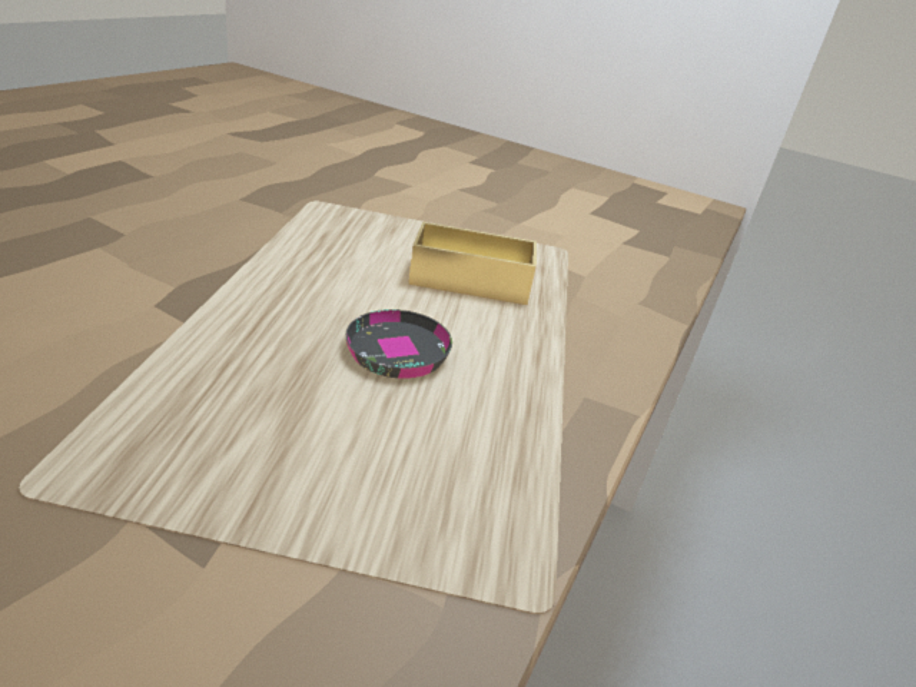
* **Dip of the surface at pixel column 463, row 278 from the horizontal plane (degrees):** 90
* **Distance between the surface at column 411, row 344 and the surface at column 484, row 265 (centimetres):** 12.1
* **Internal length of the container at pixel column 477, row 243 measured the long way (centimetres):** 11.0
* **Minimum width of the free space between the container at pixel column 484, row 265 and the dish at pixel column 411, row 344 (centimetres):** 7.1
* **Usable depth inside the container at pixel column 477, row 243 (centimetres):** 3.9
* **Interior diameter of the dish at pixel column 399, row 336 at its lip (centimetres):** 8.3
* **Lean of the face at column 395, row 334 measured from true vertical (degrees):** 90
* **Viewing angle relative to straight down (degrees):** 57
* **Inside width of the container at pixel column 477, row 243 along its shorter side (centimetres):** 5.2
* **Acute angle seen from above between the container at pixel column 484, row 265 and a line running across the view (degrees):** 6
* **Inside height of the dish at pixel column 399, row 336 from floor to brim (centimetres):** 1.0
